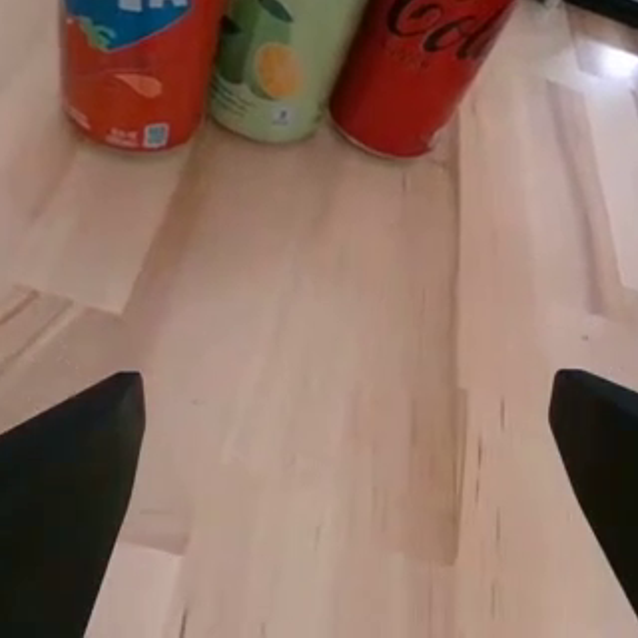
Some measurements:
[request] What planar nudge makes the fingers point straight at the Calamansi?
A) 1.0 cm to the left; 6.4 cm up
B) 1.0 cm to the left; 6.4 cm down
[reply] A
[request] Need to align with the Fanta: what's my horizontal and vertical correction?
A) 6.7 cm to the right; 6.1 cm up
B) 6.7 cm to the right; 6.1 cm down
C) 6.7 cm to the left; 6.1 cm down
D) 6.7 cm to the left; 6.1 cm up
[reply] D
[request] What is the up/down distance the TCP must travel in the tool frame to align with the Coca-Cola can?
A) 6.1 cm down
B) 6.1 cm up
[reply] B
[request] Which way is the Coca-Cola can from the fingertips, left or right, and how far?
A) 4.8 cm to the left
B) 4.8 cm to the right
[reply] B
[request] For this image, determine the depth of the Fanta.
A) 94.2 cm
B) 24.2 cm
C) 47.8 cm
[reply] B
